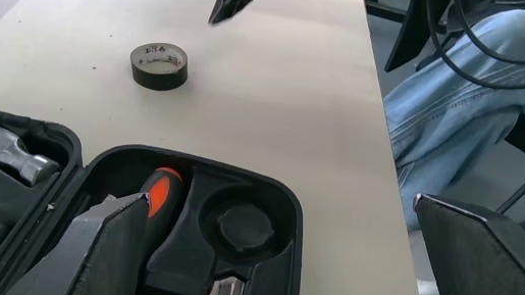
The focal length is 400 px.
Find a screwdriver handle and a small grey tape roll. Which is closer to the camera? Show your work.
Screwdriver handle: pixel (162, 188), depth ≈ 24.4 cm
Small grey tape roll: pixel (160, 63), depth ≈ 35.9 cm
Compare the depths: 24.4 < 35.9
Closer to the camera: screwdriver handle
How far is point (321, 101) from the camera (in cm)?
37.0
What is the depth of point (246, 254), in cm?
23.6
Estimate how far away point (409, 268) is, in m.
0.27
